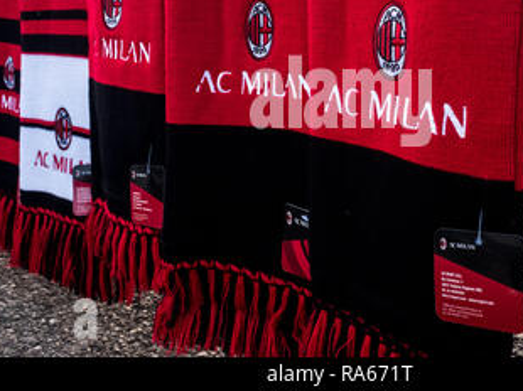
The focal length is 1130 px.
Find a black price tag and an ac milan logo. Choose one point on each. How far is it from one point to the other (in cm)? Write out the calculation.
Black price tag: at (296, 243), depth ≈ 109.5 cm
Ac milan logo: at (390, 41), depth ≈ 97.7 cm
Gap in the image plane ≈ 20.6 cm
Depth gap = 109.5 - 97.7 = 11.8 cm
Straight-line distance = sqrt(gap in the image plane^2 + depth gap^2) = sqrt(20.6^2 + 11.8^2) = 23.7 cm
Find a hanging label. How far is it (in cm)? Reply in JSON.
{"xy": [479, 280], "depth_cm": 90.7}
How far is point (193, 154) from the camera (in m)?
1.13
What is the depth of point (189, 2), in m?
1.12
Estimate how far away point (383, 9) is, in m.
0.98
